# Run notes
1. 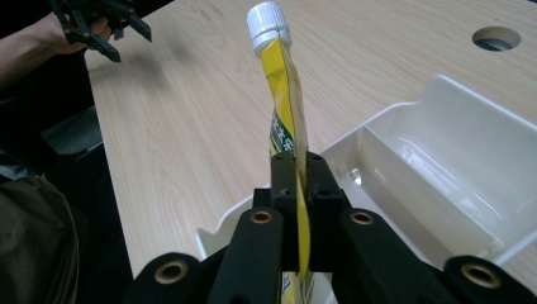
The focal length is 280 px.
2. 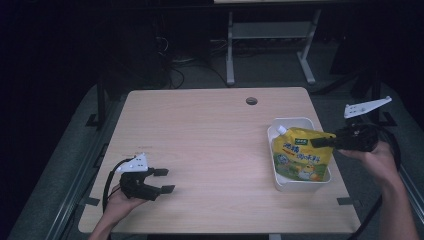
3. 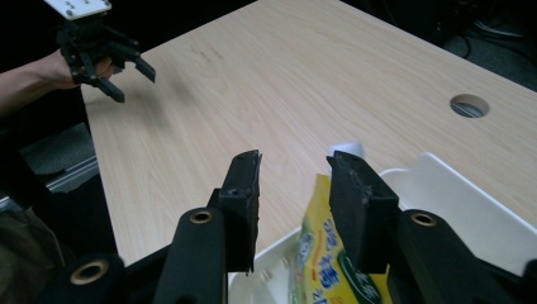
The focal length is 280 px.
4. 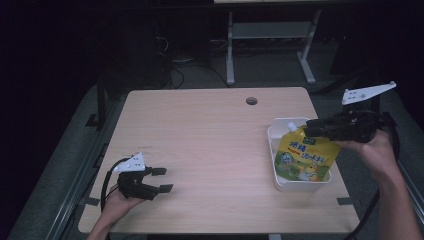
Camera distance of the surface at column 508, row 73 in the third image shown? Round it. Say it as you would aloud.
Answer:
One hundred thirty centimetres
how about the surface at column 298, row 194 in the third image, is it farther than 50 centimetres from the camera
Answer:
No
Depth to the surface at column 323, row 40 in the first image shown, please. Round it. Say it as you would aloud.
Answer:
Forty-three centimetres
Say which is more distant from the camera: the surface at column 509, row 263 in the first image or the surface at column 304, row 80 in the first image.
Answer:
The surface at column 304, row 80 in the first image
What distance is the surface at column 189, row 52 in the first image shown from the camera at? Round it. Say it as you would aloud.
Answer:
Fifty centimetres
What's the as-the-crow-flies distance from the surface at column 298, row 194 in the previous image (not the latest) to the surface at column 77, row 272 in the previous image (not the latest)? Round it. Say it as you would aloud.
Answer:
Thirty-two centimetres
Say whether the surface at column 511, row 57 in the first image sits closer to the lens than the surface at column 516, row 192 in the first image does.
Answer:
No
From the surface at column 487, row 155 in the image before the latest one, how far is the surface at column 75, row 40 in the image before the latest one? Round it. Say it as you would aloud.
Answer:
Fifty-nine centimetres
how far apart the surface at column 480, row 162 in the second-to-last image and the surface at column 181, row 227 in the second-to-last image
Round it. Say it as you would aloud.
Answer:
Forty centimetres
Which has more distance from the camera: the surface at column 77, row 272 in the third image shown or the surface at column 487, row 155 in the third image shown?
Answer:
The surface at column 487, row 155 in the third image shown
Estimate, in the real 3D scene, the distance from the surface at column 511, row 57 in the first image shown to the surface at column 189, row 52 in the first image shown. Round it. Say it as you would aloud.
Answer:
Forty-seven centimetres
